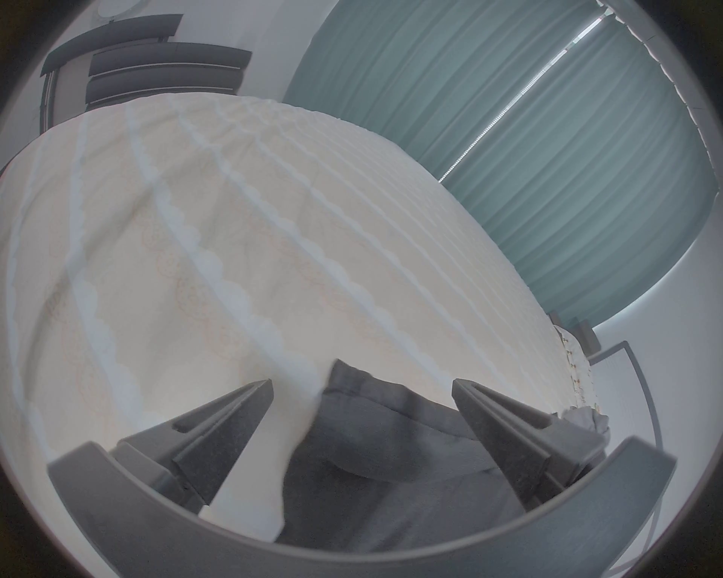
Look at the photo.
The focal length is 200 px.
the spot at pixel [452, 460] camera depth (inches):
4.5
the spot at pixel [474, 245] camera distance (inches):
20.3
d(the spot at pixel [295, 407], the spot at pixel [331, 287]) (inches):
3.4
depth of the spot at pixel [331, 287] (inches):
5.9
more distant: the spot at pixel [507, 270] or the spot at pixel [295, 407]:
spot at pixel [507, 270]
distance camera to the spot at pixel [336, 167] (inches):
11.2
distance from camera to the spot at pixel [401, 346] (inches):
6.1
